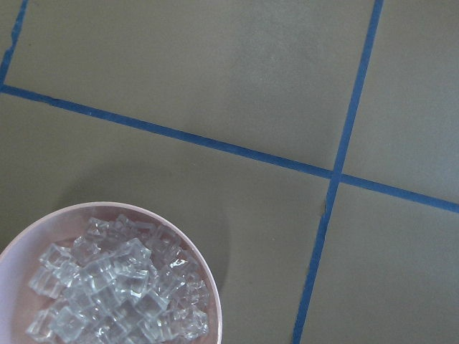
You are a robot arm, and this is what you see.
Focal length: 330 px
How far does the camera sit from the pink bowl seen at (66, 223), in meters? 0.31 m
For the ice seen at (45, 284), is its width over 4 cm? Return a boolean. false
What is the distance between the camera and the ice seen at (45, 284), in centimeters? 32 cm
